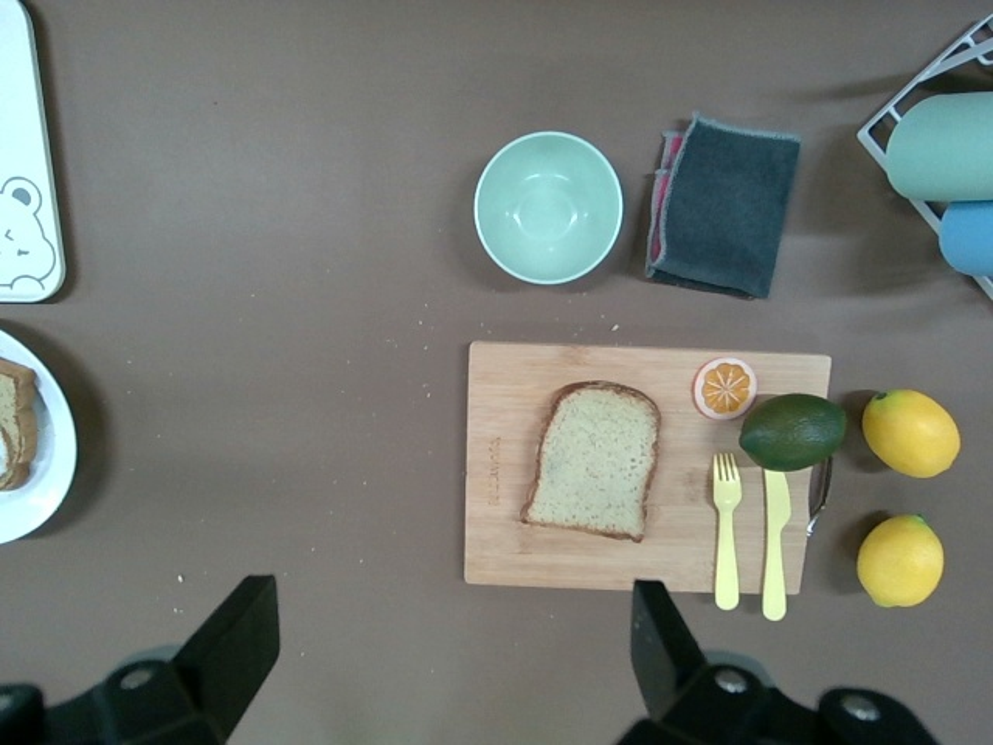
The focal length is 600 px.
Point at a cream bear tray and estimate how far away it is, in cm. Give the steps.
Position in the image: (33, 263)
Endpoints: (32, 34), (32, 301)
Size in pixels = 301 − 34 = 267 px
Actual size ≈ 23.3 cm
Distance = focal length × actual size ÷ size in pixels = 600 × 23.3 ÷ 267 = 52.4 cm
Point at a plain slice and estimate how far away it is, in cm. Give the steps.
Position in the image: (598, 450)
Endpoints: (581, 530), (608, 382)
Size in pixels = √((608 − 581)² + (530 − 382)²) = 150 px
Actual size ≈ 14.1 cm
Distance = focal length × actual size ÷ size in pixels = 600 × 14.1 ÷ 150 = 56.4 cm
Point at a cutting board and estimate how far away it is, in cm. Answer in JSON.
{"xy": [515, 379], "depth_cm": 55.2}
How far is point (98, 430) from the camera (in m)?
0.58
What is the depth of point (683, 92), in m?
0.52
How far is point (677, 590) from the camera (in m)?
0.59
